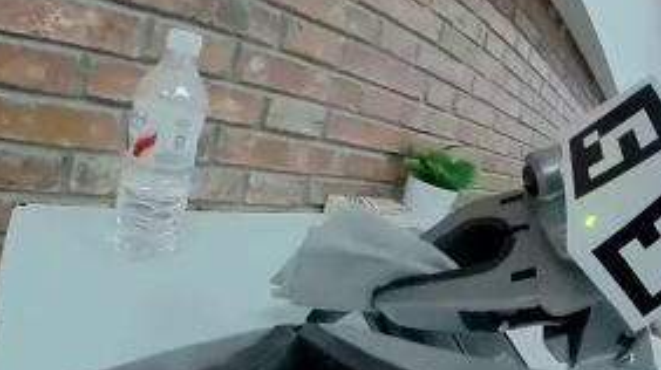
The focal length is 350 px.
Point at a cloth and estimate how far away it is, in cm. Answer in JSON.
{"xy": [357, 251], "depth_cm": 20.8}
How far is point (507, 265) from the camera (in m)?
0.16
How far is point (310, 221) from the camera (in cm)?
58.2
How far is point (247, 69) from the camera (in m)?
0.47
